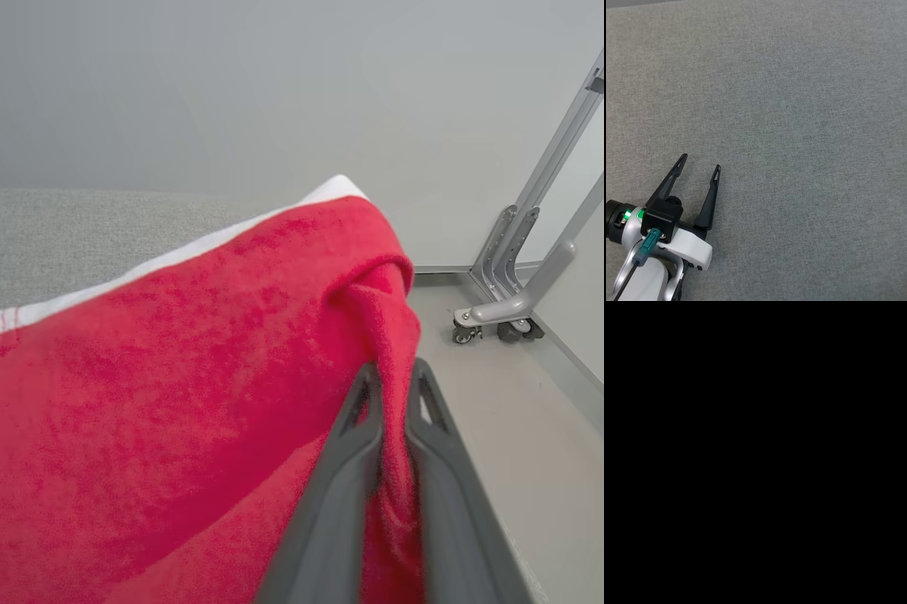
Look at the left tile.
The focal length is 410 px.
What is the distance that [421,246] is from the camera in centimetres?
78.6

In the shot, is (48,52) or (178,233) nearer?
(178,233)

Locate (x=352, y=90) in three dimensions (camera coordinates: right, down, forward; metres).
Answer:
(0.068, -0.279, 0.568)

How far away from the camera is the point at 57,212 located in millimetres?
280

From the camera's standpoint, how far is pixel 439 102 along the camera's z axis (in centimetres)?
59.4

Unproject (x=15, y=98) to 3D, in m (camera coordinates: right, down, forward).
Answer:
(-0.300, -0.215, 0.516)

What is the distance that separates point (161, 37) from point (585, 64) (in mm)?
588

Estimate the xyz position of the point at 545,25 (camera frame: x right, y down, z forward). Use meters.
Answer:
(0.330, -0.384, 0.538)

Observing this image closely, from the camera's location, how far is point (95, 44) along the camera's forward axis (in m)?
0.494

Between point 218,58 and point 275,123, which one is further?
point 275,123

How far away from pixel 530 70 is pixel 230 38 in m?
0.416

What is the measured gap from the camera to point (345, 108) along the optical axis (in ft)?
1.915

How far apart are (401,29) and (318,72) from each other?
4.59 inches

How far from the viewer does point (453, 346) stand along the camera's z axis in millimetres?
706

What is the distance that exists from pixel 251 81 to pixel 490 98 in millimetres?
344

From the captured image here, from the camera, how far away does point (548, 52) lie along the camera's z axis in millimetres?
566

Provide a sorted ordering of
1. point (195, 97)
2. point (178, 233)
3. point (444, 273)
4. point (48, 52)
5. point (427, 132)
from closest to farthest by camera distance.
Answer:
point (178, 233) → point (48, 52) → point (195, 97) → point (427, 132) → point (444, 273)

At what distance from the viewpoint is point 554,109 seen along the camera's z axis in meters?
0.629

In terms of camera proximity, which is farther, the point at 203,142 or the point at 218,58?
the point at 203,142

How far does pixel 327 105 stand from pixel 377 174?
13.1 centimetres

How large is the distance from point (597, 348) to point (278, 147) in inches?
21.74

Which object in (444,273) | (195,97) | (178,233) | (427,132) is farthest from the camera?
(444,273)

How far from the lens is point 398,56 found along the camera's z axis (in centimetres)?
54.6
